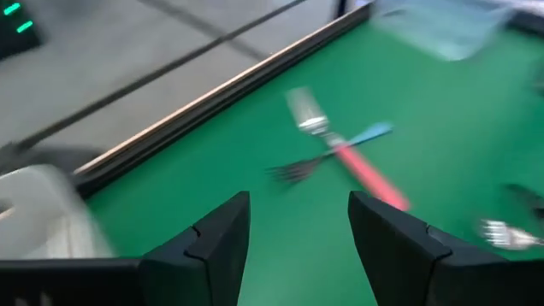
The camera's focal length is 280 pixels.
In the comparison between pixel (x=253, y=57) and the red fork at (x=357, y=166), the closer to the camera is the red fork at (x=357, y=166).
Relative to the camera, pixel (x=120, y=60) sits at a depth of 188.3 centimetres.
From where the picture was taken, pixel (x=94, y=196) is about 28.5 centimetres away.
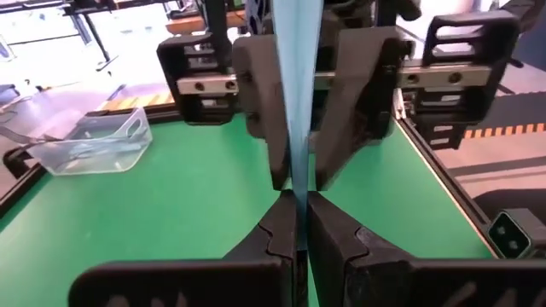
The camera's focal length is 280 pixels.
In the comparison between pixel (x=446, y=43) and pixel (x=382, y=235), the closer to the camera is pixel (x=446, y=43).
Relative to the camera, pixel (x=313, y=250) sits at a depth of 8.7 centimetres.
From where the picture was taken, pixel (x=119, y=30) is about 372.4 centimetres away.
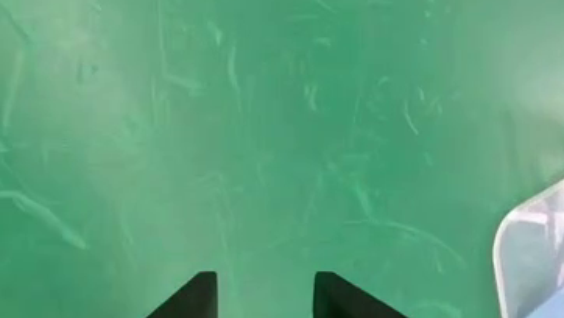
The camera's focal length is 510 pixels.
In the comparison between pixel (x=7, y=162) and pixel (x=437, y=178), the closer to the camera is pixel (x=7, y=162).
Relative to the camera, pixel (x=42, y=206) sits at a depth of 17.1 centimetres.
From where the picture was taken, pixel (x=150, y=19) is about 19.0 centimetres away.
